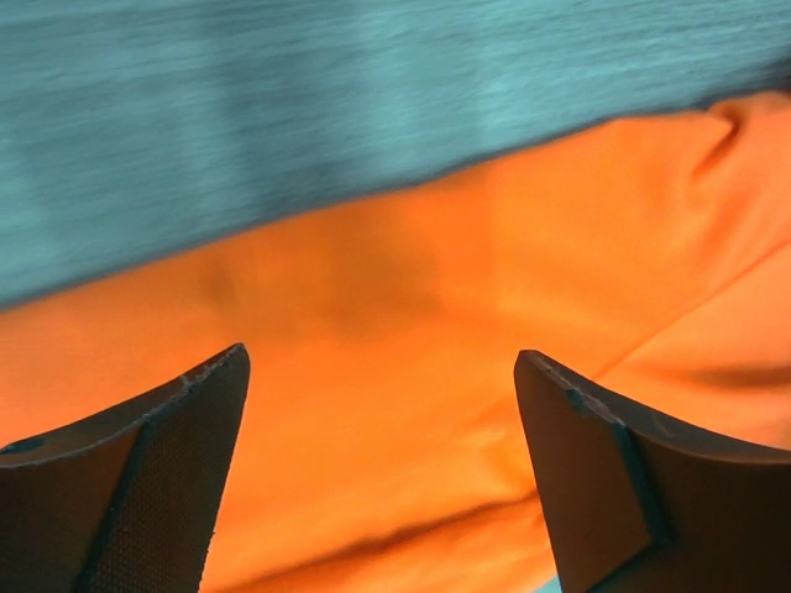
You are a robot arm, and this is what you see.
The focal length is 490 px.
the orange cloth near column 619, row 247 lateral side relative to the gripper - Right.
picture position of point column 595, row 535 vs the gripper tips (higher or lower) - Lower.
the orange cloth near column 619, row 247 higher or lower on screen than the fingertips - Higher.
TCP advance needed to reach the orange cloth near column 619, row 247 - 0.054 metres.
